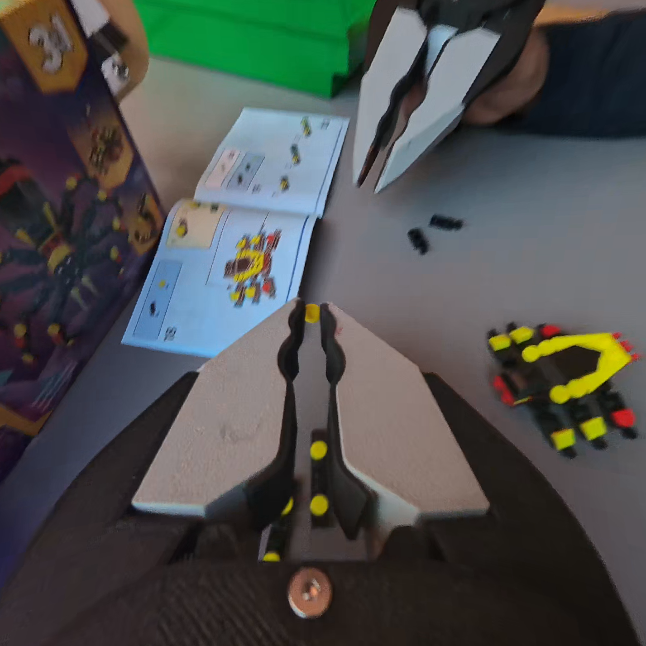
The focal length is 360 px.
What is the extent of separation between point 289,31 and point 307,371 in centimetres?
31.1

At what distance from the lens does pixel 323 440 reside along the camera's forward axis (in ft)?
0.619

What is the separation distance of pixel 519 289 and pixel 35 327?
0.280 metres

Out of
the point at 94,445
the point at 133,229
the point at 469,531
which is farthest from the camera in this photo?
the point at 133,229

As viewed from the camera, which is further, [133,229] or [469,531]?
[133,229]

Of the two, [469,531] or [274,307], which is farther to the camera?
[274,307]

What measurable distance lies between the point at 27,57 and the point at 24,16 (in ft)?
0.043

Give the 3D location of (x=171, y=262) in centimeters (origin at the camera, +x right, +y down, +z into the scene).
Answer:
(-10.0, -3.9, 24.1)

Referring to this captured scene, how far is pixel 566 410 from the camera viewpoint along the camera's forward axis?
18.8 cm

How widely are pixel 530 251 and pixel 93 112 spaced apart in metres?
0.276

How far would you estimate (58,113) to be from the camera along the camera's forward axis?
6.42 inches

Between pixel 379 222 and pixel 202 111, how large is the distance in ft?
0.719

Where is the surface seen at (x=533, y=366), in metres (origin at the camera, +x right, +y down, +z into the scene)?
(0.107, 0.023, 0.186)

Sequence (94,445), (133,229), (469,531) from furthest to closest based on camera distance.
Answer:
(133,229) > (94,445) > (469,531)

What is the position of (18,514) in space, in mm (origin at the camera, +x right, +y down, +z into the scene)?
(-147, 93, 169)

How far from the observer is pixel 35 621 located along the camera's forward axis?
47mm

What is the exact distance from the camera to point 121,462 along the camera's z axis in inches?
2.75

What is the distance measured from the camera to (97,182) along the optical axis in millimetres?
191

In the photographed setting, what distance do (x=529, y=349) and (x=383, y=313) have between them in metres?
0.084

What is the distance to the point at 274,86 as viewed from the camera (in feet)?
1.265

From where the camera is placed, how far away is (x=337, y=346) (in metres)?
0.104

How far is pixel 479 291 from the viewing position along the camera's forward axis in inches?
9.63
